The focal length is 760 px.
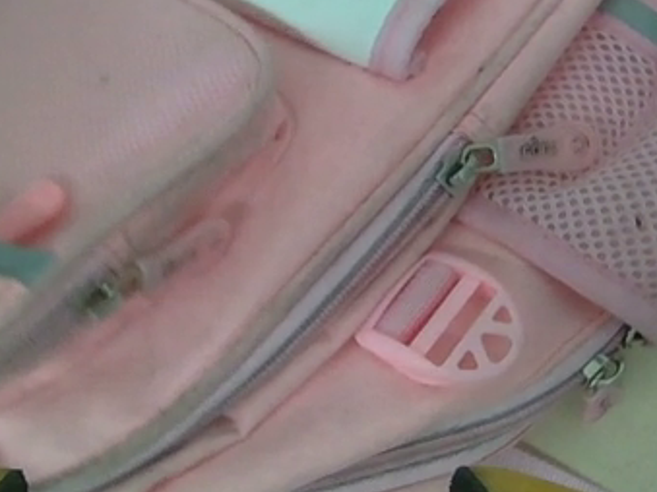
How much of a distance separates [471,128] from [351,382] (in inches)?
2.68

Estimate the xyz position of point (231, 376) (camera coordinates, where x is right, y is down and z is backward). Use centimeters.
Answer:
(-2.3, 3.0, -17.5)

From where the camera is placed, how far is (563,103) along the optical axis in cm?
20.6

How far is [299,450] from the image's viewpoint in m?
0.183

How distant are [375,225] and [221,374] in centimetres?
5.0

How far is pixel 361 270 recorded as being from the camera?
0.599ft

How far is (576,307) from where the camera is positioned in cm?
20.0

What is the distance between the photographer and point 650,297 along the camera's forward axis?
18.8 centimetres

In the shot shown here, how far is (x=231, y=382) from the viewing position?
0.175m

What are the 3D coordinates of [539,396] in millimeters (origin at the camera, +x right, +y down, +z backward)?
(54, 39, -203)

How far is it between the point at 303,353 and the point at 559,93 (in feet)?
0.317

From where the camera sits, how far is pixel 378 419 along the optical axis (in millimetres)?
184

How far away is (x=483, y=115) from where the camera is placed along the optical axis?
19.0 centimetres

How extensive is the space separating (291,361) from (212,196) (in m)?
0.046

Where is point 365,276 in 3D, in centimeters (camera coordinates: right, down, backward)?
(0.8, 0.7, -18.4)

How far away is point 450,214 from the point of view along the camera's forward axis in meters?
0.193
